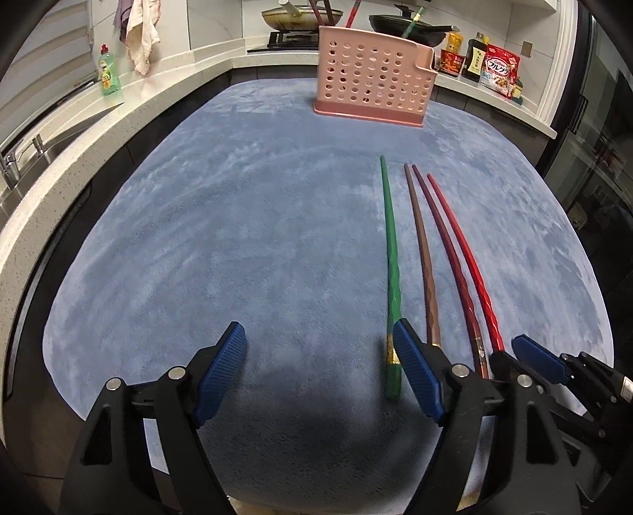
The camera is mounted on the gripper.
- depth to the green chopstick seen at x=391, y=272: 164 millimetres
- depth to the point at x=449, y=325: 144 millimetres
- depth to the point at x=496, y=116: 609 millimetres
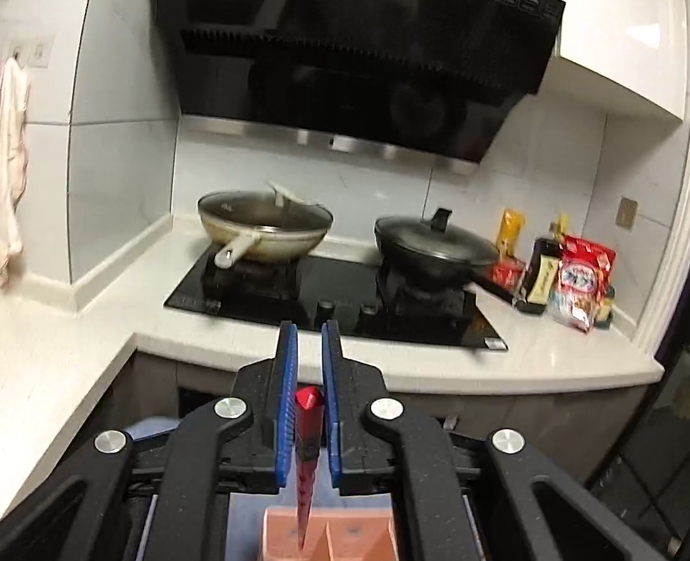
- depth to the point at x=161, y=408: 732 millimetres
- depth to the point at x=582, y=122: 1121 millimetres
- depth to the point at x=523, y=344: 882 millimetres
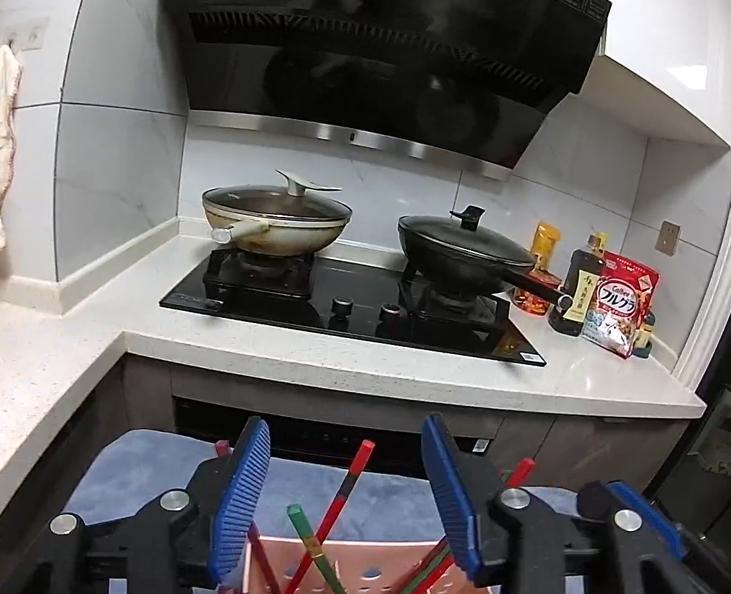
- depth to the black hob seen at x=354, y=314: 777 millimetres
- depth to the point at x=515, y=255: 784 millimetres
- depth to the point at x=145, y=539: 64 millimetres
